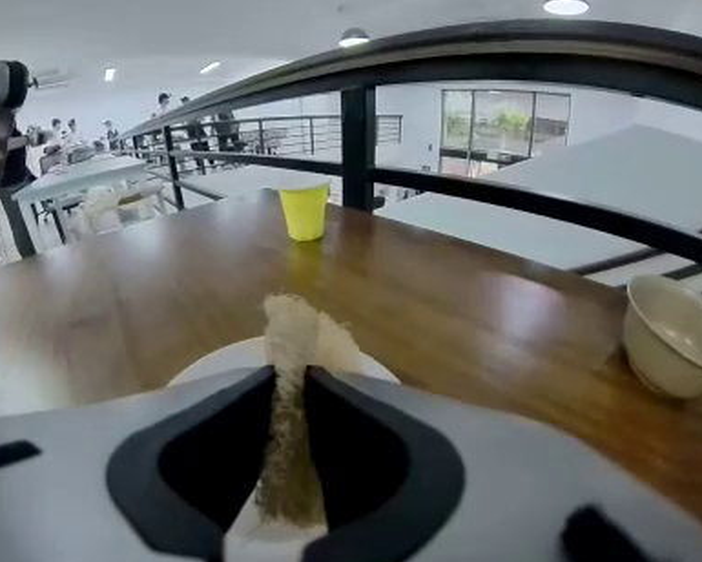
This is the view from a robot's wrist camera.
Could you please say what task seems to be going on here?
Picking up a piece of food
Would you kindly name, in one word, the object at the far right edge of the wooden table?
Bowl
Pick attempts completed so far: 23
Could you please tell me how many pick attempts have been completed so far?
So far, 23 pick attempts have been completed.
Is the gap between the camera and point (392, 267) smaller than 40 centimeters?
yes
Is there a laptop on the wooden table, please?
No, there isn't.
